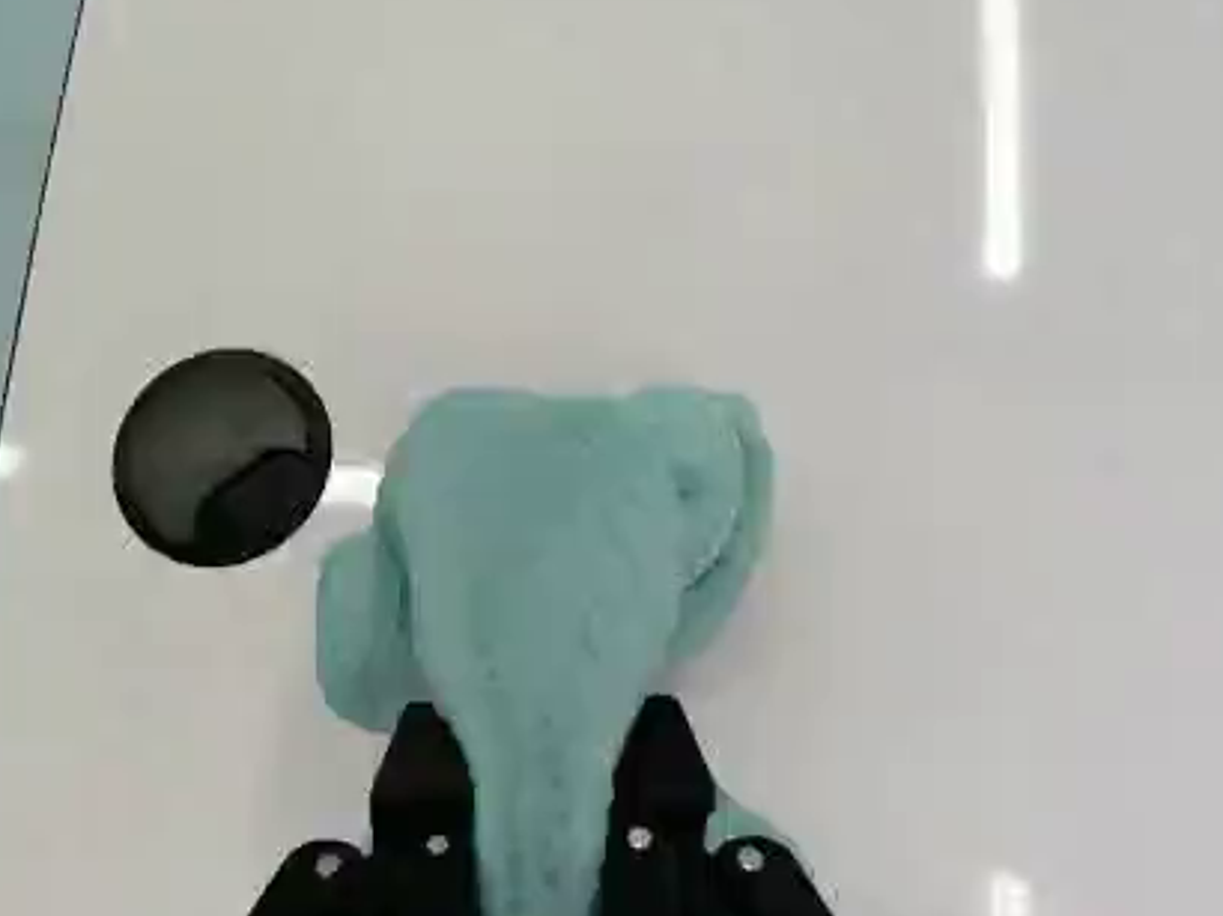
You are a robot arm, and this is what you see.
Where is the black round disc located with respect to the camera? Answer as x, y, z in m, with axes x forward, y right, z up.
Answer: 0.282, -0.123, 0.042
